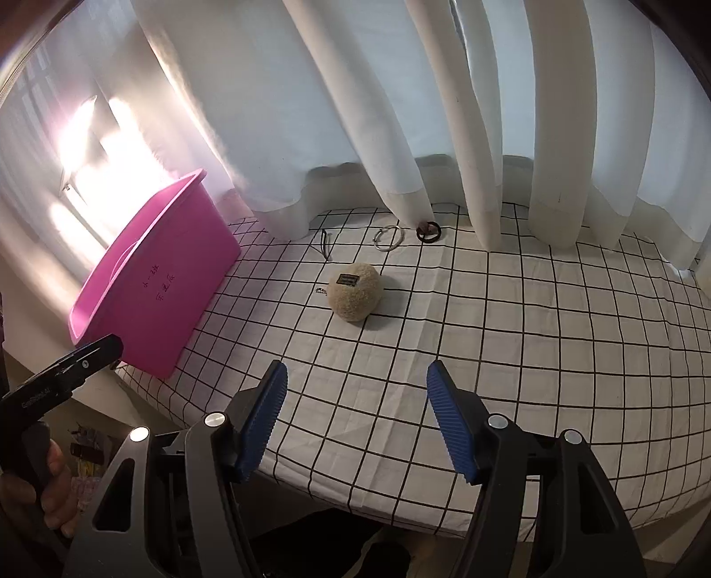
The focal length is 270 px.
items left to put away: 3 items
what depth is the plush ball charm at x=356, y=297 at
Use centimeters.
31.3
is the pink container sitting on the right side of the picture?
no, it's on the left side.
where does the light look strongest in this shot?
on the left, through the curtain
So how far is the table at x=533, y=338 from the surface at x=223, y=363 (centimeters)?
41.0
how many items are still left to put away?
there are 3 items left to put away.
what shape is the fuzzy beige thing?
it's round, like a ball.
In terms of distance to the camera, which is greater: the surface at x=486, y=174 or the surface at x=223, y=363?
surface at x=223, y=363
